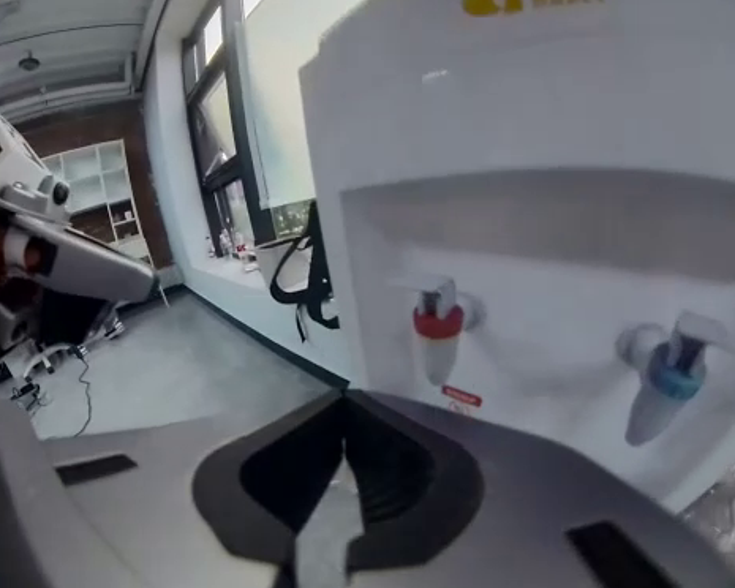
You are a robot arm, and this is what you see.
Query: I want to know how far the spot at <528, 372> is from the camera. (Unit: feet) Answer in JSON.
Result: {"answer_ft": 0.4}
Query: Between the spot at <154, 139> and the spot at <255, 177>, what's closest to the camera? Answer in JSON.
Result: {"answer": "spot at <255, 177>"}
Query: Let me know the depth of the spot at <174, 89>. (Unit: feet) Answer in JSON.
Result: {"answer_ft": 4.1}
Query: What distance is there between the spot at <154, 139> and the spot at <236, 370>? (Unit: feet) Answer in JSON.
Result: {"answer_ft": 7.9}
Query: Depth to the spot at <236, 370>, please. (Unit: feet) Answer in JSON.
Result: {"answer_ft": 3.7}
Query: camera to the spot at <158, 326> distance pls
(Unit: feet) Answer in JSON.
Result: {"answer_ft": 5.4}
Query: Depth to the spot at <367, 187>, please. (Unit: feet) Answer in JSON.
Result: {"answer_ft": 0.4}
